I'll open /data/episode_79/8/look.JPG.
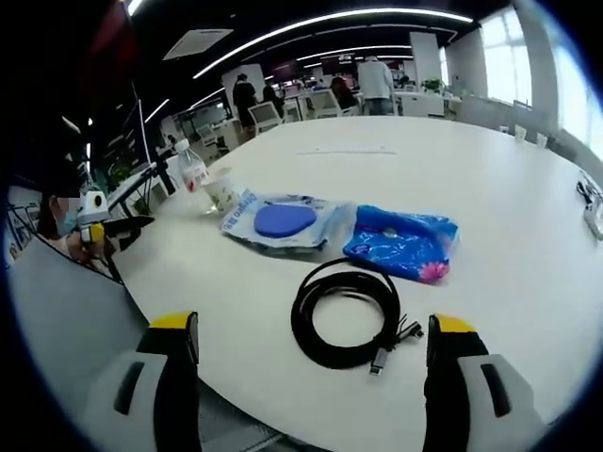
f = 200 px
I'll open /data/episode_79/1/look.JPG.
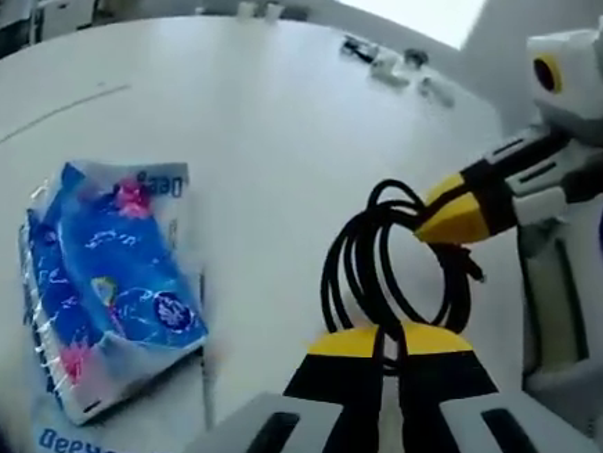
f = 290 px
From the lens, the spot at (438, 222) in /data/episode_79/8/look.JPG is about 21 centimetres away.
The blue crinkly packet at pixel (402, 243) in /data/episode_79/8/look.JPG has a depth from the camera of 22 centimetres.
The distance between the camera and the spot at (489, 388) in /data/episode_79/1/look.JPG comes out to 6 centimetres.
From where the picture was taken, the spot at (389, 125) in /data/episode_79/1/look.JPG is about 45 centimetres away.
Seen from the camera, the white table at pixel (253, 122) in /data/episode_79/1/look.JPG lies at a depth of 34 centimetres.
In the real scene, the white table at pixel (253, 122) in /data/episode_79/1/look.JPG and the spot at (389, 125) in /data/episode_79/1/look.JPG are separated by 24 centimetres, point to point.
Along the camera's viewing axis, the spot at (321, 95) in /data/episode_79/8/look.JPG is 232 centimetres out.
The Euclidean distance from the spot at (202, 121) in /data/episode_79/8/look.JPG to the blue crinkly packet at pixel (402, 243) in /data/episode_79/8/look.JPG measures 611 centimetres.
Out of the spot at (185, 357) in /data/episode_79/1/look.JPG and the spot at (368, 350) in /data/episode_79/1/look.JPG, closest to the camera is the spot at (368, 350) in /data/episode_79/1/look.JPG.
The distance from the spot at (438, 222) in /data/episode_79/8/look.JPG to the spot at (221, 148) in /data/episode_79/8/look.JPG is 489 centimetres.
